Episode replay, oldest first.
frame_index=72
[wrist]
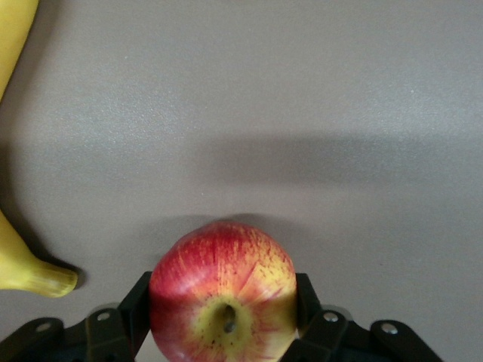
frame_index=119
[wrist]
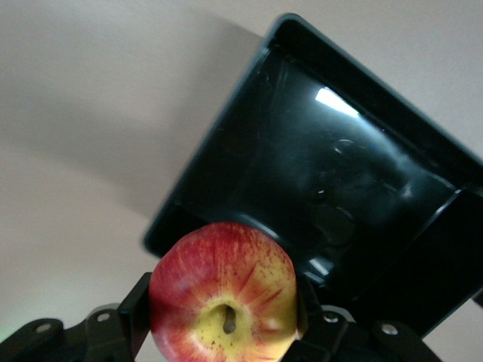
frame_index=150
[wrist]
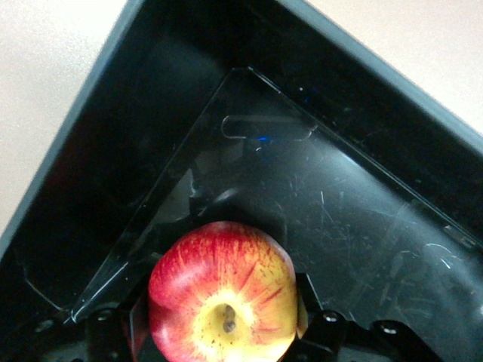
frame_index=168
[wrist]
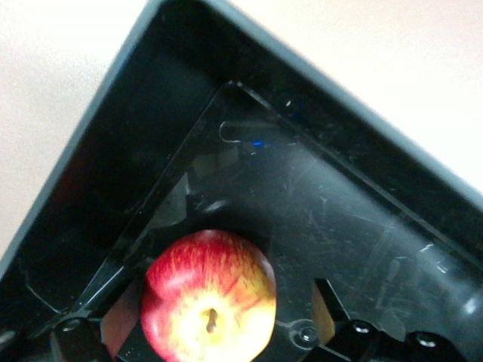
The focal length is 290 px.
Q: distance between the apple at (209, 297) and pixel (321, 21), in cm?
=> 16.6
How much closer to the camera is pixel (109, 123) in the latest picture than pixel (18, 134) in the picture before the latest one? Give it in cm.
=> 9.4
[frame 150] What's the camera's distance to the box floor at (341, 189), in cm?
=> 17.8
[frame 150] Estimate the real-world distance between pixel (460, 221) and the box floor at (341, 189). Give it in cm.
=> 6.9
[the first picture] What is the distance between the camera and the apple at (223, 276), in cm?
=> 12.4
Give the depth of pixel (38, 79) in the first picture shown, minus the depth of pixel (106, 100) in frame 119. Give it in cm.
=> -16.0
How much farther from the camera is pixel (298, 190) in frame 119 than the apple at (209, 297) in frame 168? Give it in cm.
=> 23.2
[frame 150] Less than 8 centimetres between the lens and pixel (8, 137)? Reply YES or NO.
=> NO
